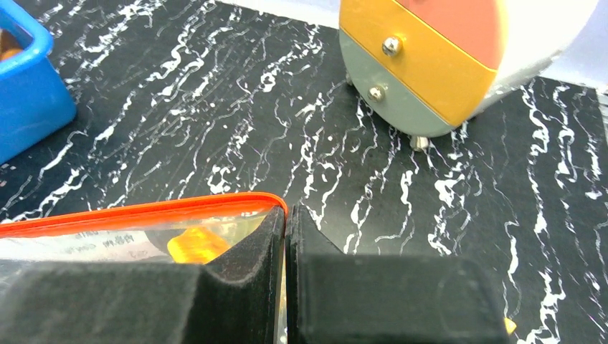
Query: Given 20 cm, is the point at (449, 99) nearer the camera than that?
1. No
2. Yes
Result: 1
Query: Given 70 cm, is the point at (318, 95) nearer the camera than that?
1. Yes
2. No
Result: 1
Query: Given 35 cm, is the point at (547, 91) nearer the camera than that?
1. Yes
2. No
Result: 2
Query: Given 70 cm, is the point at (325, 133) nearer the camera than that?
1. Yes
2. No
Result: 1
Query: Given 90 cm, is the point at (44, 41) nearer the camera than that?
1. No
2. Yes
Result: 2
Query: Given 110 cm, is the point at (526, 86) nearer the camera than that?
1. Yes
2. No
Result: 1
